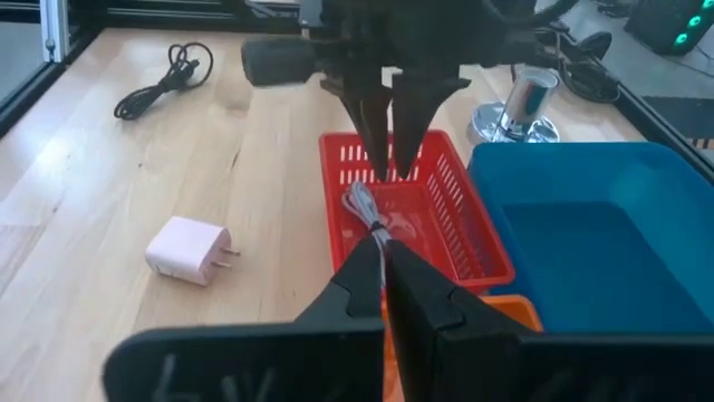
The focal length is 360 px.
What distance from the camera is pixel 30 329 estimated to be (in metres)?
0.236

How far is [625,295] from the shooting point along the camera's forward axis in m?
0.290

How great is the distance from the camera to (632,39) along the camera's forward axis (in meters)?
2.880

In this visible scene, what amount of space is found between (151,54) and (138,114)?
14.6 cm

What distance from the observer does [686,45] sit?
105.68 inches

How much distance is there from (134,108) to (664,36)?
3.617 m

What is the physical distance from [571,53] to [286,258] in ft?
1.726

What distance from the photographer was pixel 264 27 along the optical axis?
548 millimetres

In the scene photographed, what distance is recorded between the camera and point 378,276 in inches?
3.06

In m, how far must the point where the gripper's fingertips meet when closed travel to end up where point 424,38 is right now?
0.145

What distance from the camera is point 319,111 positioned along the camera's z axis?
42.8 cm

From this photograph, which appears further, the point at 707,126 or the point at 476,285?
the point at 707,126

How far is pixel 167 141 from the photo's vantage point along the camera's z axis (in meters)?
0.372

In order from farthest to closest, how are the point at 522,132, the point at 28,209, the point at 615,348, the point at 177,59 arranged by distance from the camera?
the point at 177,59 > the point at 522,132 > the point at 28,209 > the point at 615,348

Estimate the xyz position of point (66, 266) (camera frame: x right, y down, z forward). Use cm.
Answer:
(-21.7, 4.9, 26.9)

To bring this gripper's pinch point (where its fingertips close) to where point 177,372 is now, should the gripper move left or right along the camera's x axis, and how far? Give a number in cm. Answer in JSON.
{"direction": "left", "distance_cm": 2.8}

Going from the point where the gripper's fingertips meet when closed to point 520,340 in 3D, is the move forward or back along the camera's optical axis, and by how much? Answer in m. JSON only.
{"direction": "back", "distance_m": 0.067}

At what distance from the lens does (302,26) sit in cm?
52.9

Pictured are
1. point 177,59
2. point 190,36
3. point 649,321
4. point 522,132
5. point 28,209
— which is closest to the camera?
point 649,321

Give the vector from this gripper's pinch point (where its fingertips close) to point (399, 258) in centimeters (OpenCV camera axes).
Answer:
(0.0, -0.4, -2.0)

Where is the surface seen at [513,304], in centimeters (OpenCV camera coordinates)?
(9.5, 6.3, 21.8)

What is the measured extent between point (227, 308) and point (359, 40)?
201 mm

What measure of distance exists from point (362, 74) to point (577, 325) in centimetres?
24.1

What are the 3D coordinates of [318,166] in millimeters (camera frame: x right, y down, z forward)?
(-38, -34, 363)

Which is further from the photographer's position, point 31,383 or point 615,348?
point 31,383

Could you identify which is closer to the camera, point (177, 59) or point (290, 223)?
point (290, 223)

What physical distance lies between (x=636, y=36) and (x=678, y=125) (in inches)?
50.26
